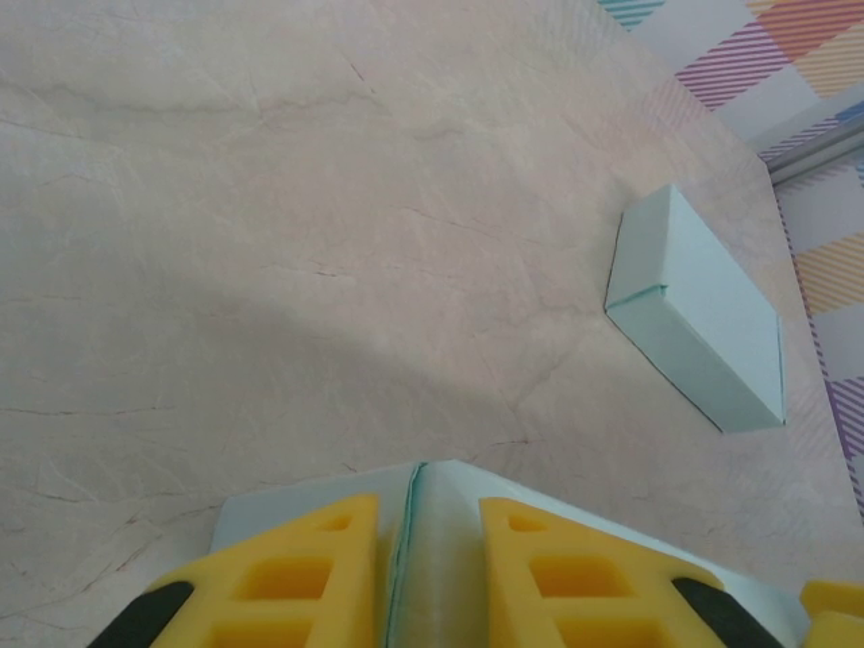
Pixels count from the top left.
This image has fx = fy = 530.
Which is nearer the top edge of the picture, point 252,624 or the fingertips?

the fingertips

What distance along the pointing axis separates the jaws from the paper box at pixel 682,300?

about 8.9 inches

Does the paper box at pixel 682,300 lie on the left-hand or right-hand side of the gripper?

right

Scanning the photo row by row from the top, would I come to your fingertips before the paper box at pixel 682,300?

no

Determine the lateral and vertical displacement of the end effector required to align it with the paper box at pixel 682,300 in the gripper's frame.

right: 6.2 inches, down: 2.1 inches

